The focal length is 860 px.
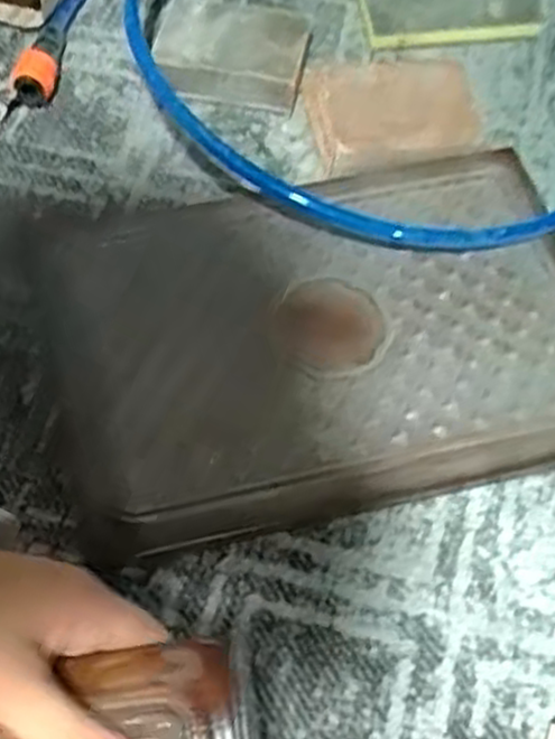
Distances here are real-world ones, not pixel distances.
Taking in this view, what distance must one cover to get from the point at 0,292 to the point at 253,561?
0.734 ft

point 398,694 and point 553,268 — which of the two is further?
point 553,268

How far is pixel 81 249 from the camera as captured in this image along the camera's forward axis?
0.511 metres

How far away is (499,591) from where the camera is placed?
44.0 cm

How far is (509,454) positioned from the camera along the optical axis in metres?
0.461

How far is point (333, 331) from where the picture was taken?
0.490 meters

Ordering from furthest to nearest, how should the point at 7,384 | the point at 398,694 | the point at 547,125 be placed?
the point at 547,125
the point at 7,384
the point at 398,694

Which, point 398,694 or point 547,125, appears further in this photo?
point 547,125

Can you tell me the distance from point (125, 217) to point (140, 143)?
7.6 cm

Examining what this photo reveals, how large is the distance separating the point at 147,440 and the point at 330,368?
111 millimetres

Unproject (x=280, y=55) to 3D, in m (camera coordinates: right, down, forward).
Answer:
(0.000, -0.208, 0.597)

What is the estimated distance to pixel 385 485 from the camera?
446mm

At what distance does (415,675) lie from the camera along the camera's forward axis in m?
0.413

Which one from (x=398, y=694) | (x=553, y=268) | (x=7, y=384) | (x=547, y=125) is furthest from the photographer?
(x=547, y=125)

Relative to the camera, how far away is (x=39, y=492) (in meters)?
0.449

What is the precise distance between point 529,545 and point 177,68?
37.3cm

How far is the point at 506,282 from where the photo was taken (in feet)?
1.681

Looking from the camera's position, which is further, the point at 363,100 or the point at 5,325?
the point at 363,100

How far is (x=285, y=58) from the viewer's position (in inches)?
23.45

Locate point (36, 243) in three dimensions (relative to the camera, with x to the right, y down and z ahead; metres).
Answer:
(-0.148, -0.077, 0.521)

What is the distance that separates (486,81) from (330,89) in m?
0.124

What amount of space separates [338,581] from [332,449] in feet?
0.222

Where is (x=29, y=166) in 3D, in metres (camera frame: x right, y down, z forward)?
(-0.164, -0.134, 0.566)
